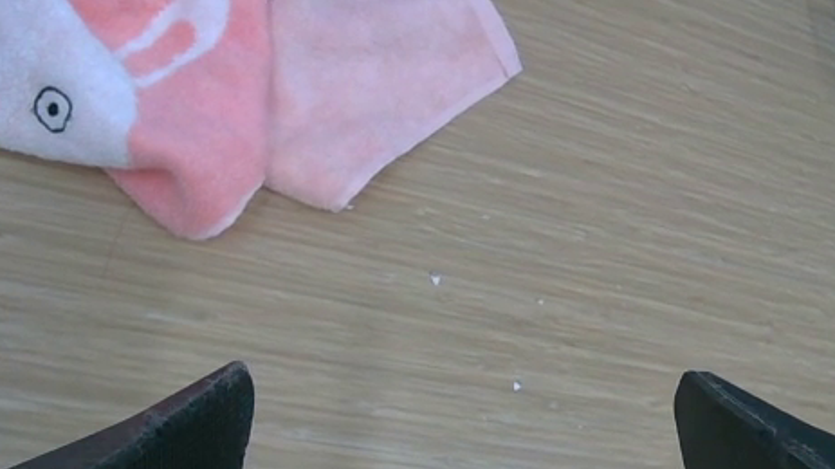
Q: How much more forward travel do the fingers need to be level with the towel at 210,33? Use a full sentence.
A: To be level with the towel at 210,33, the gripper must still advance 10.0 in.
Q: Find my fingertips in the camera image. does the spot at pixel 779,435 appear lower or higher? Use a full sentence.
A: In the camera image, the spot at pixel 779,435 appears lower than the fingertips.
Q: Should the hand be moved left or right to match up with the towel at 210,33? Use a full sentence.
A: With the gripper as reference, the towel at 210,33 sits to the left.
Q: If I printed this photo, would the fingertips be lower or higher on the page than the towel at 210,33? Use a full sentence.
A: The fingertips are lower in the photo.
